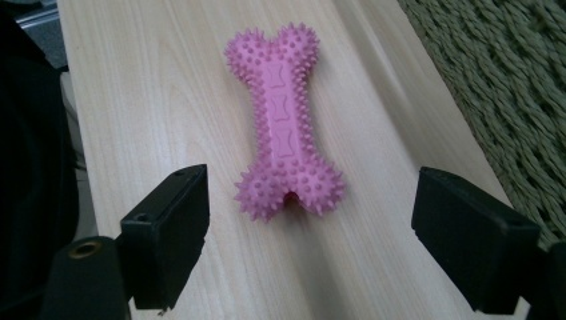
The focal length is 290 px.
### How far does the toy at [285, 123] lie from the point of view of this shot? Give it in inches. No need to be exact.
6 inches

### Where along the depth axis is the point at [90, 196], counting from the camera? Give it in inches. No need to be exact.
11 inches

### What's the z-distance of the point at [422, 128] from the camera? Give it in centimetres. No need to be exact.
18 centimetres

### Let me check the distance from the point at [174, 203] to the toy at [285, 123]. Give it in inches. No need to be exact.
4 inches

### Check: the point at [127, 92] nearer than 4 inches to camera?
No

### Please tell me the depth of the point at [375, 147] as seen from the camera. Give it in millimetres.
180 millimetres

